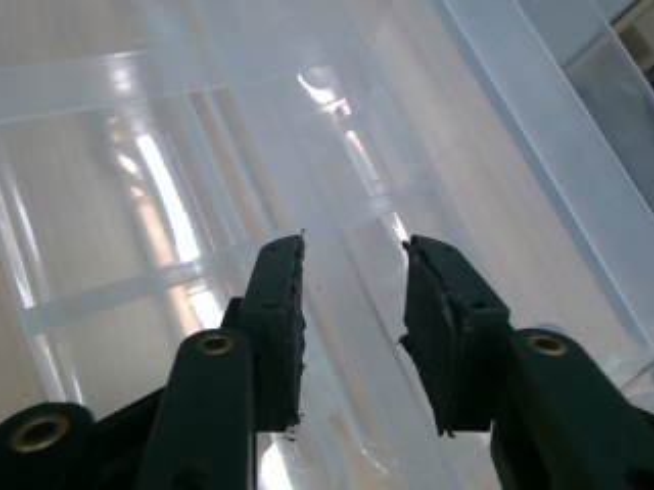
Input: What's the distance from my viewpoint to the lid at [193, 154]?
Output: 31.9 centimetres.
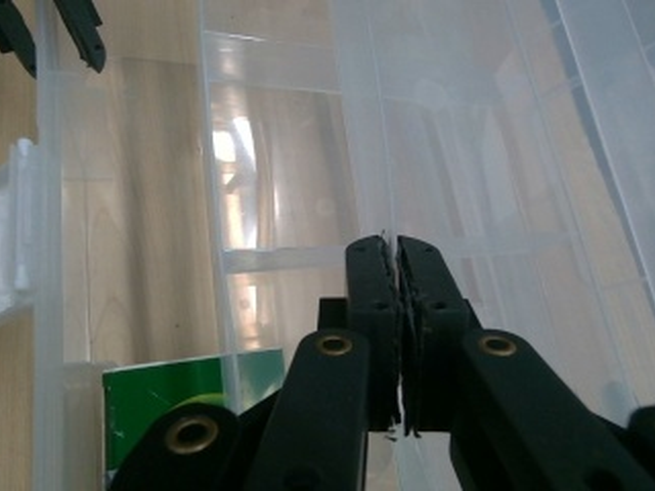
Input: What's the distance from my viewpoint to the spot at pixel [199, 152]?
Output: 31.5 centimetres.
